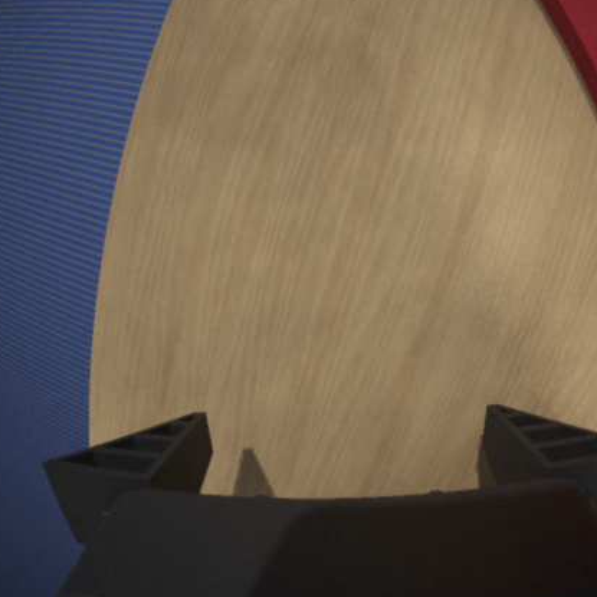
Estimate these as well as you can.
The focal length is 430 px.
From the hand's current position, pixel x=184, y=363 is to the left.
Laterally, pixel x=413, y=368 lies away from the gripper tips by 0.9in right.
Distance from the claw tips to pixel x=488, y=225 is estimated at 3.2in.
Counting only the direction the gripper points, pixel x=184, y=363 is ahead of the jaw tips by 1.0in.
